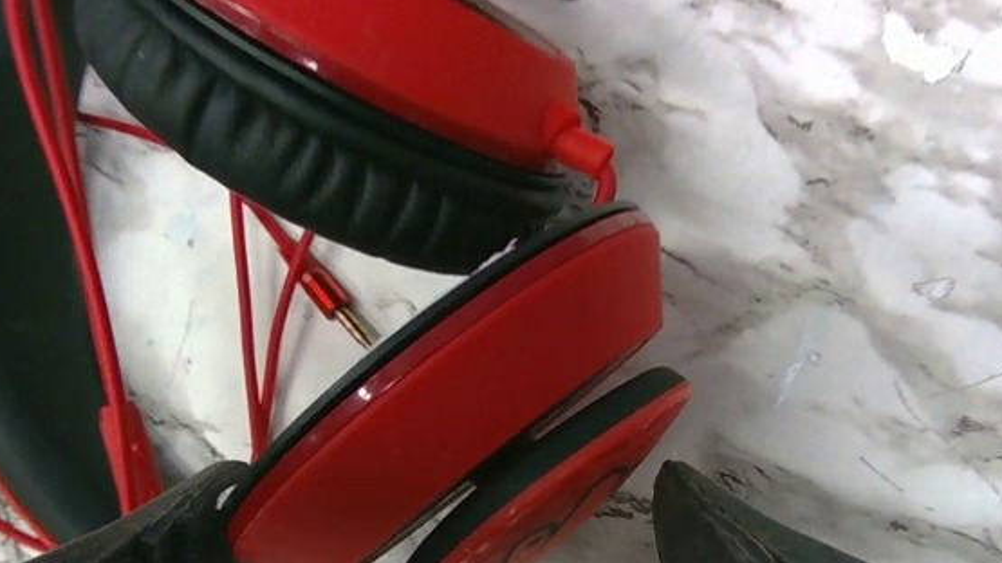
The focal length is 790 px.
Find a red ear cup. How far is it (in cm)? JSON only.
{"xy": [542, 322], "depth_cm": 9.9}
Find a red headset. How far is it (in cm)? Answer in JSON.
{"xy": [334, 82], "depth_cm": 10.3}
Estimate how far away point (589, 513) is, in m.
0.137
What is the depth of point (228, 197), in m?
0.209
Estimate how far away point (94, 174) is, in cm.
23.0
